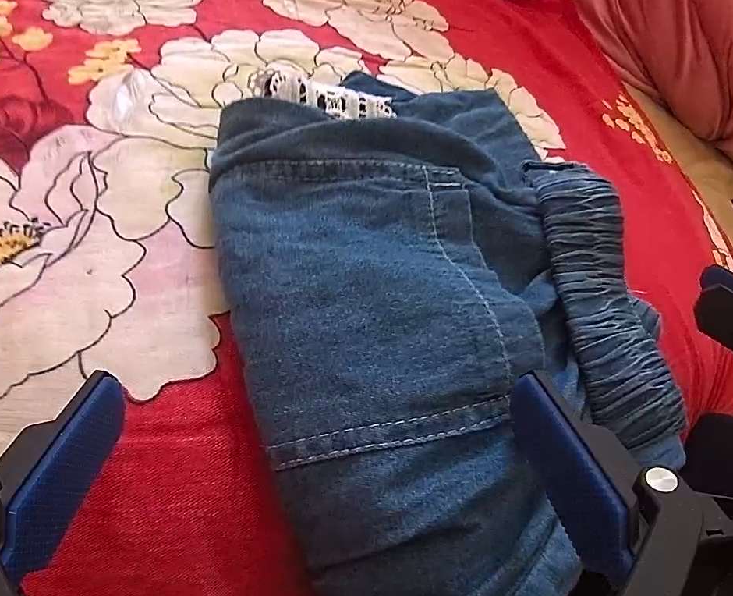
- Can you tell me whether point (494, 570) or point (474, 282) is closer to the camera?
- point (494, 570)
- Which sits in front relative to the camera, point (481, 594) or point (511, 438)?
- point (481, 594)
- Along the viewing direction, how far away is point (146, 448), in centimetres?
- 11.6 cm
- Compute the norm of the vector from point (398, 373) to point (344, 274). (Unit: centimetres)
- 3.2 cm
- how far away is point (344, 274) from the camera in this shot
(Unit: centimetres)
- 13.3 cm
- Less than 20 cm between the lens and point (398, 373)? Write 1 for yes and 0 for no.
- 1
